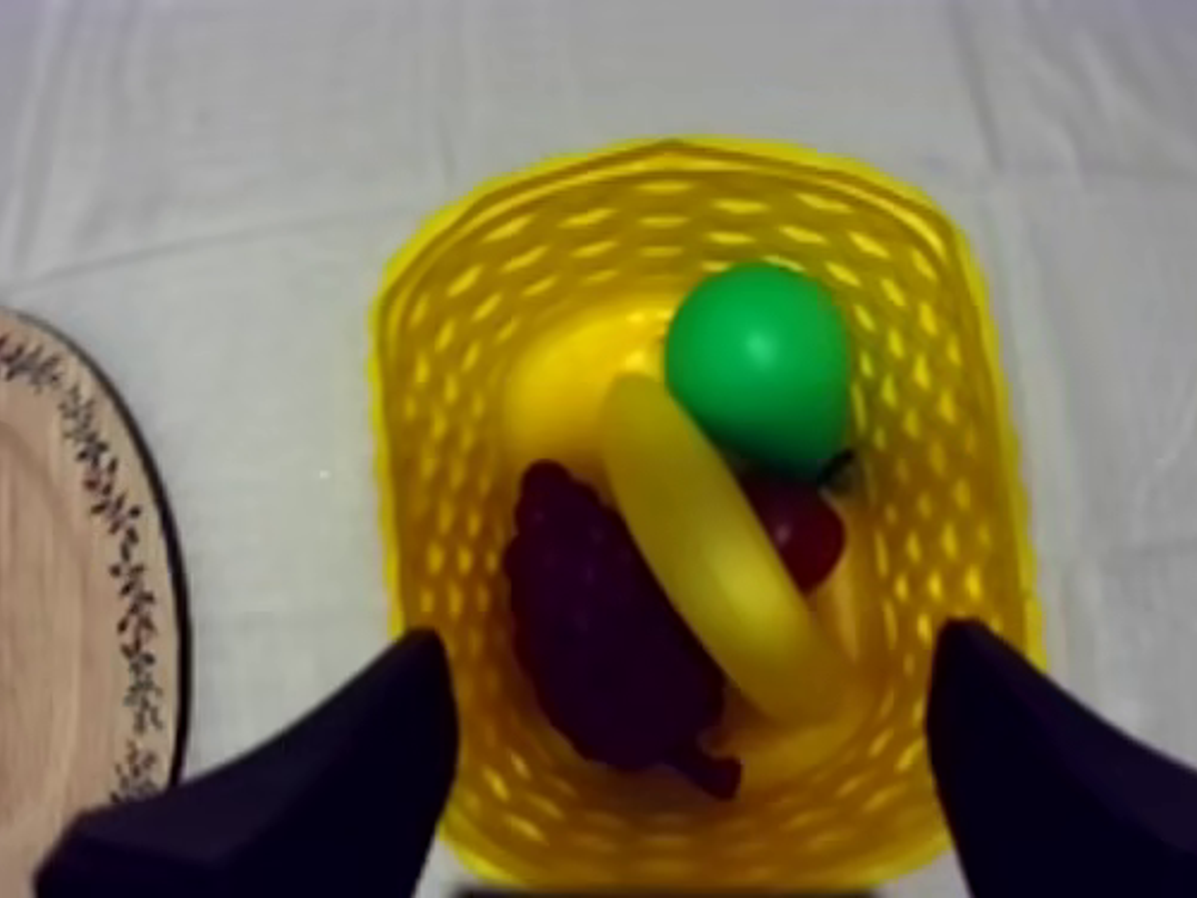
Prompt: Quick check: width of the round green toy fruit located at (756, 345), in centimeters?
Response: about 6.5 cm

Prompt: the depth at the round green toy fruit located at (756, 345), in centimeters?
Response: about 30.6 cm

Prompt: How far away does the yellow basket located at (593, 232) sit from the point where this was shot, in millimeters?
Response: about 299 mm

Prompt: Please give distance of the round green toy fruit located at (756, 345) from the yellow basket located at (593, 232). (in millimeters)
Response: about 66 mm

